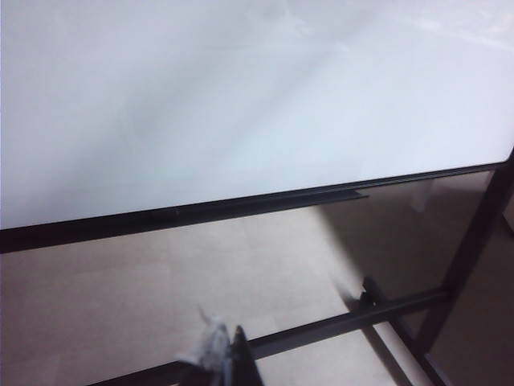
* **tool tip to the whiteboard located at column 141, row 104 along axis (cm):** 32.1
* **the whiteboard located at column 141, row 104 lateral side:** left
